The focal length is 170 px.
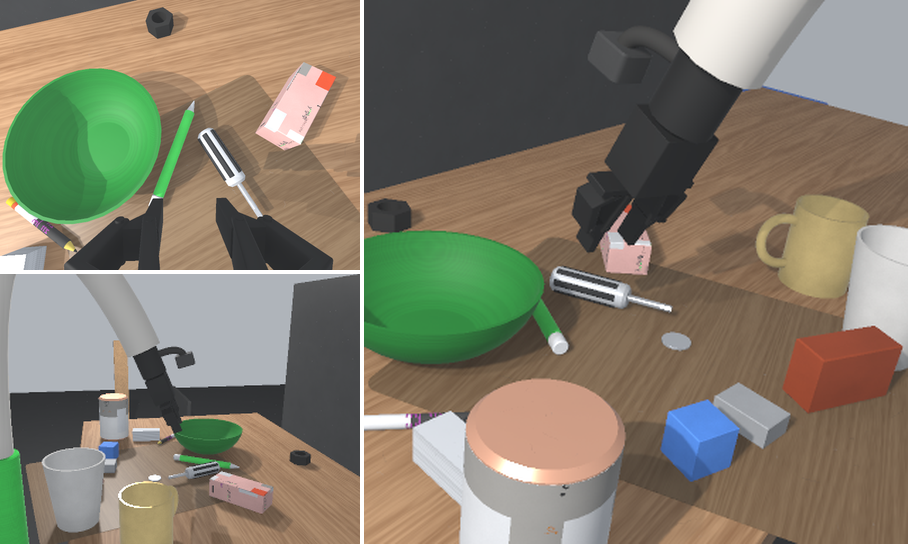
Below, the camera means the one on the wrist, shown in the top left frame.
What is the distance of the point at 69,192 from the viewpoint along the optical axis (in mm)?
190

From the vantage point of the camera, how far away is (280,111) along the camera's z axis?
0.192 metres

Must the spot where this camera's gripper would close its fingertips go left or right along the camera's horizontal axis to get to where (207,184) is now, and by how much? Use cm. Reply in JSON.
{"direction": "right", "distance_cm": 2.7}

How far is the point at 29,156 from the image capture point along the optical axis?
19.1 cm

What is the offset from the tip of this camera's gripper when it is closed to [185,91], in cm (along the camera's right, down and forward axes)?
(0.2, -11.6, 12.9)

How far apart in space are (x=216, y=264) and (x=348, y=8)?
43.5cm

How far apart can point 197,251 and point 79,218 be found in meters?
0.127

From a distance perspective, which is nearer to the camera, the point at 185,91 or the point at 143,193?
the point at 143,193

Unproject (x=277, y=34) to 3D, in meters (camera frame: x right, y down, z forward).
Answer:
(0.157, -0.161, 0.266)

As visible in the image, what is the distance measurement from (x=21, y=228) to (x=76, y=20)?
1.089 ft

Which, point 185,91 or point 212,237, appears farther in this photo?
point 185,91

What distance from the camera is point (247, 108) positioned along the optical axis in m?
0.231

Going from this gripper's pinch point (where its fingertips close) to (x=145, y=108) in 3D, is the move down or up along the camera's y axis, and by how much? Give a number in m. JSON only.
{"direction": "up", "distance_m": 0.084}

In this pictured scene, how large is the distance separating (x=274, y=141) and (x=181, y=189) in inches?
5.17

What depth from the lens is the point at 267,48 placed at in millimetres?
260

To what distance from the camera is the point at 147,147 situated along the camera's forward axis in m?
0.203

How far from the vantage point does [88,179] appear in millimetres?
207

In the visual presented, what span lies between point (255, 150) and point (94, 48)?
0.298 meters

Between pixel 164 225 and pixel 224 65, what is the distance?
237 mm

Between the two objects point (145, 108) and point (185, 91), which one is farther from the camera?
point (185, 91)

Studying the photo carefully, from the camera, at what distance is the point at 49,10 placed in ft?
1.224

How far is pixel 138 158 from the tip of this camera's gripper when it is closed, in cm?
11.2

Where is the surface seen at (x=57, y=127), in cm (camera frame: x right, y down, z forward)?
(-15.9, -1.0, 21.6)

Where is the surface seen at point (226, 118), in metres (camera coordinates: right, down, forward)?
(0.065, -0.023, 0.228)

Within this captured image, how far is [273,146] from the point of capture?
0.702 feet
